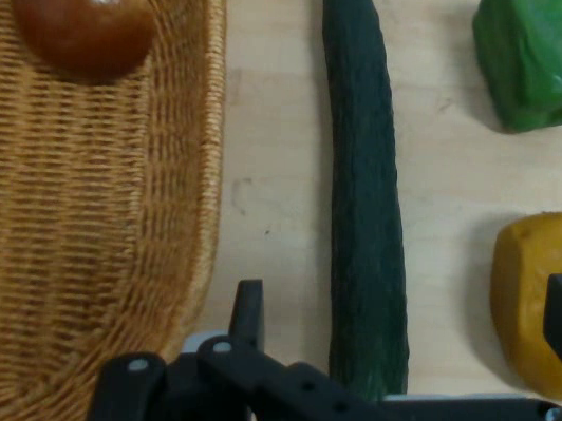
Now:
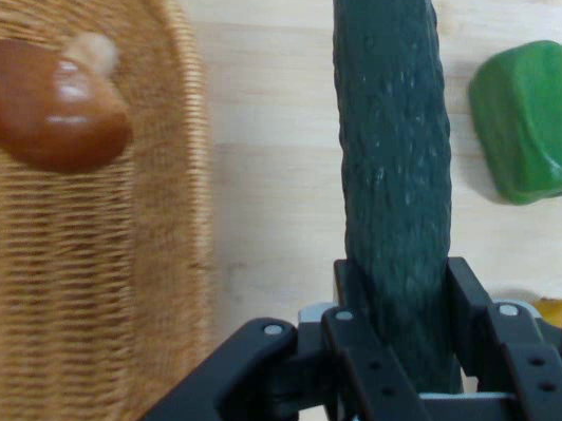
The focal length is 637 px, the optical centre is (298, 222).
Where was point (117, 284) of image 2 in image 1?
[127, 188]
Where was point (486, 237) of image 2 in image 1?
[488, 165]
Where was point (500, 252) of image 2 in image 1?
[501, 179]
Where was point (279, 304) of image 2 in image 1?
[281, 218]
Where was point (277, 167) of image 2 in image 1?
[287, 92]
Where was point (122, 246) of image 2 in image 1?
[134, 153]
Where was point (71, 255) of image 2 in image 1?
[85, 160]
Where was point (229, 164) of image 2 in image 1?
[241, 87]
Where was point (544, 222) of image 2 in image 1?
[545, 153]
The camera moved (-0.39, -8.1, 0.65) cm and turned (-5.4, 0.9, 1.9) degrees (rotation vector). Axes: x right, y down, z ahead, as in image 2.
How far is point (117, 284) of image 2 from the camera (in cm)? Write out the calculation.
Match in image 1: (127, 188)
Lens distortion: small
Without the rotation = (127, 188) rotated by (5.4, -0.9, -1.9) degrees = (113, 133)
Shift in y = 133 - 284 = -151 px
Pixels from centre = 133 - 222 = -89 px
Depth = (focal length * move down - pixels from centre * move ahead) / shift = (637 * (-8.1) - (-89) * 0.65) / (-151) = (-5159.7 - (-57.85)) / (-151) = -5101.85 / (-151) = 33.8 cm
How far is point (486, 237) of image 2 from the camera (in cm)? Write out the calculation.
Match in image 1: (488, 165)
Lens distortion: small
Without the rotation = (488, 165) rotated by (5.4, -0.9, -1.9) degrees = (477, 98)
Shift in y = 98 - 237 = -139 px
Pixels from centre = 98 - 222 = -124 px
Depth = (focal length * move down - pixels from centre * move ahead) / shift = (637 * (-8.1) - (-124) * 0.65) / (-139) = (-5159.7 - (-80.6)) / (-139) = -5079.1 / (-139) = 36.5 cm
